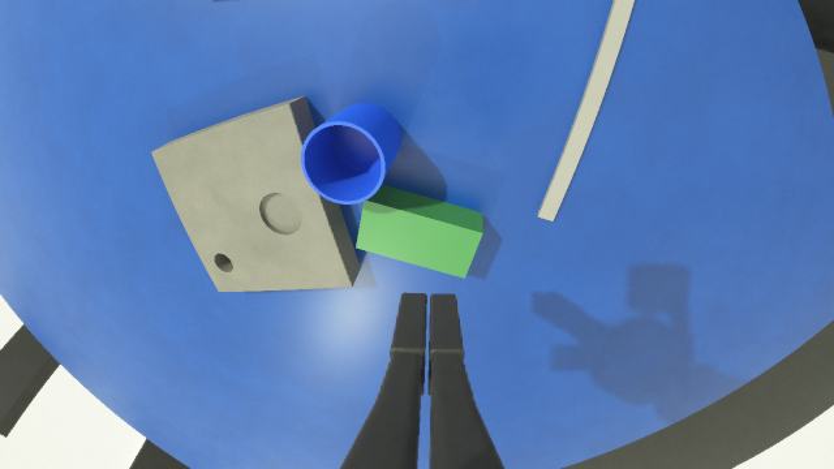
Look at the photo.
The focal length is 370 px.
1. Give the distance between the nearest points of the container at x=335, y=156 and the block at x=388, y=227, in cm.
0.8
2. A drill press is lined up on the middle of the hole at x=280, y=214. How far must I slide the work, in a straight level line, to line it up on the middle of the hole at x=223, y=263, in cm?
7.5
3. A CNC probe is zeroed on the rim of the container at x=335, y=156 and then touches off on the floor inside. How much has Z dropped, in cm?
3.6
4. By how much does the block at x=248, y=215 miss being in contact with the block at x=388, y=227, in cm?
1.3
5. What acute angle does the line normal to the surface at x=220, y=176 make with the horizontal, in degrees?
90
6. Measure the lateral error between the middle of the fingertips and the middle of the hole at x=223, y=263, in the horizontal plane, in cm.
17.4
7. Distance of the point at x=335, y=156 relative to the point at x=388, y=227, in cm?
5.1
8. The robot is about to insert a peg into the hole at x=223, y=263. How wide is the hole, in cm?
1.7
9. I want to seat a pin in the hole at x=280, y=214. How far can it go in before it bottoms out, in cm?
0.4
